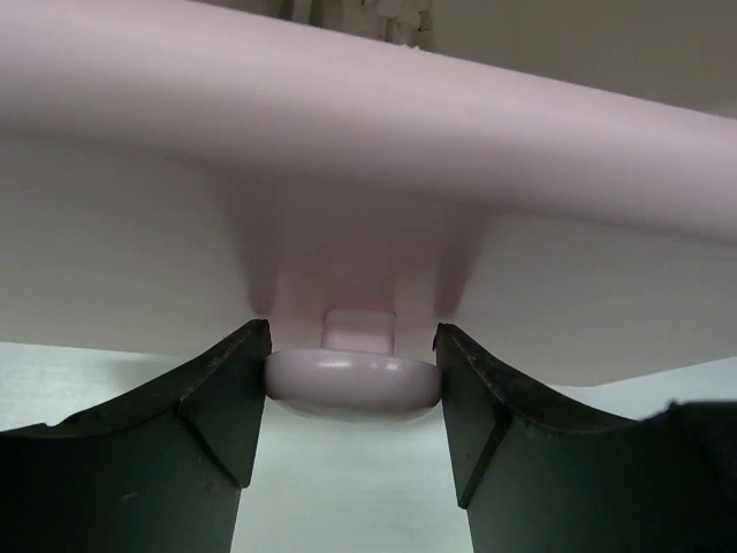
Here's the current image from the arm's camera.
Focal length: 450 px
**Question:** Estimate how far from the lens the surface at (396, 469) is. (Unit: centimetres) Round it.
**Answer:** About 23 centimetres from the camera.

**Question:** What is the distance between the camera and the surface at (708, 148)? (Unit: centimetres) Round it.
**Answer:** Estimated at 8 centimetres.

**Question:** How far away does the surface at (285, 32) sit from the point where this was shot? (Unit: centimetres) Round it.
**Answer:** It's roughly 7 centimetres from the lens.

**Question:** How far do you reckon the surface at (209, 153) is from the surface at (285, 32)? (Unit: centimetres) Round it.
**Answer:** Around 2 centimetres, point to point.

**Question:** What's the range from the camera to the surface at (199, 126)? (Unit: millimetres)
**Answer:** About 68 millimetres from the camera.

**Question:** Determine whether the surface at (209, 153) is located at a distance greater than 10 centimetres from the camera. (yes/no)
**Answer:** no

